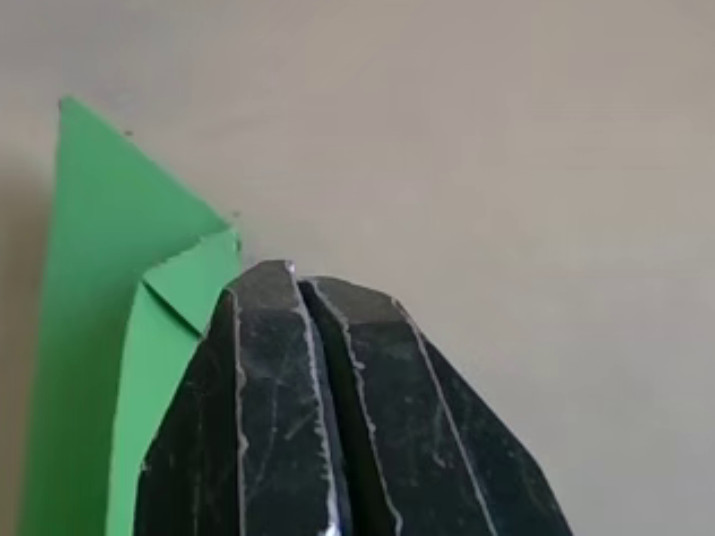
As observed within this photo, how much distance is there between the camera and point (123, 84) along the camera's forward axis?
0.203m

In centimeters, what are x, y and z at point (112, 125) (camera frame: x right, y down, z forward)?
(-5.5, -3.2, 19.1)

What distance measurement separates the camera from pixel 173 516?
6.4 cm

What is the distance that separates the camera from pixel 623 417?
6.39 inches

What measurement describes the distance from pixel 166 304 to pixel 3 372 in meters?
0.036

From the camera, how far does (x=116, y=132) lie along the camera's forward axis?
189 millimetres

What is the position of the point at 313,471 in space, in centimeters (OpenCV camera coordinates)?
(-0.3, 1.4, 6.4)

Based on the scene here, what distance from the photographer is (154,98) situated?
19.9 cm

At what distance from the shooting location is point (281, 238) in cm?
17.4

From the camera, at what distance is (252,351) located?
74mm

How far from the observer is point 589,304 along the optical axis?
0.176m

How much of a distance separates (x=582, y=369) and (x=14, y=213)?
11.8 cm

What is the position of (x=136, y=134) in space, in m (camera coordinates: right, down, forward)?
(-0.049, -0.030, 0.191)

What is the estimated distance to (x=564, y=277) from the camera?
0.591 feet
